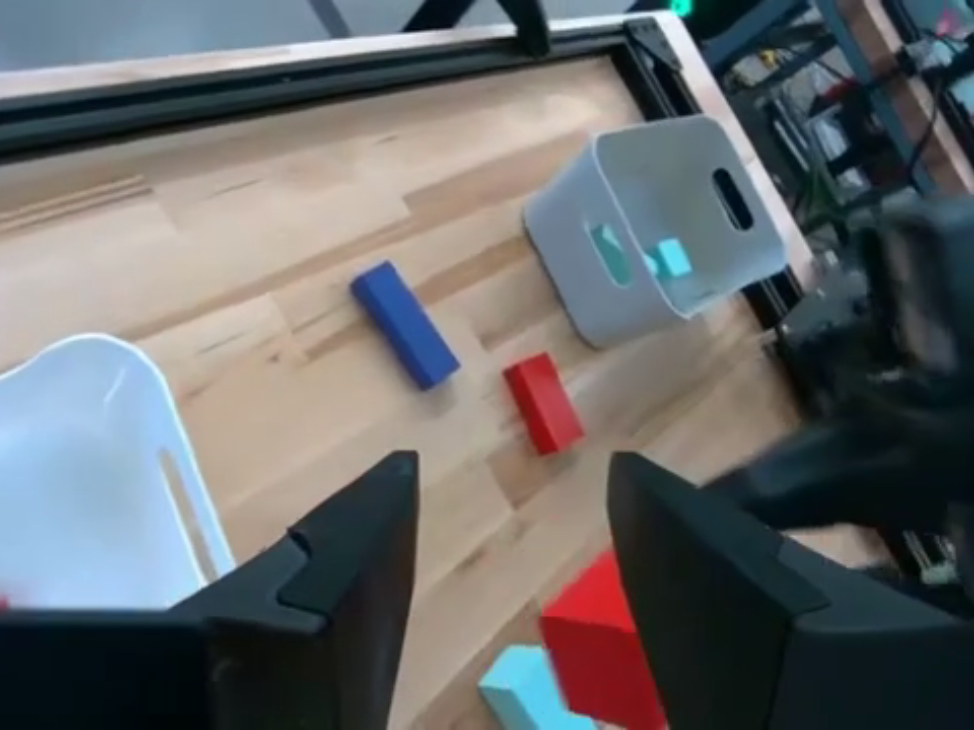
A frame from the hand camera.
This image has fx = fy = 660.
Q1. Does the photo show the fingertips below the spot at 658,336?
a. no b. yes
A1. b. yes

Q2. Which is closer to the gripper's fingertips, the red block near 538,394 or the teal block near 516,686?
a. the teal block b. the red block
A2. a. the teal block

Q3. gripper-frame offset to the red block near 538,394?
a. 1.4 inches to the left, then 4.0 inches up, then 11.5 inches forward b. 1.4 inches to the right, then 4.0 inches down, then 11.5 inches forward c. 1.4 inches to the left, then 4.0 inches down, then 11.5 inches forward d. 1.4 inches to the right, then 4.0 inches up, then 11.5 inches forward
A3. b. 1.4 inches to the right, then 4.0 inches down, then 11.5 inches forward

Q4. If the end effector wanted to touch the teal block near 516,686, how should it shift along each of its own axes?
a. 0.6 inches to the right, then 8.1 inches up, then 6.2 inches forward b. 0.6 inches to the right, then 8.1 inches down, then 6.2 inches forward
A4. b. 0.6 inches to the right, then 8.1 inches down, then 6.2 inches forward

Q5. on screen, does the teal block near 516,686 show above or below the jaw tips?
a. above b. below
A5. b. below

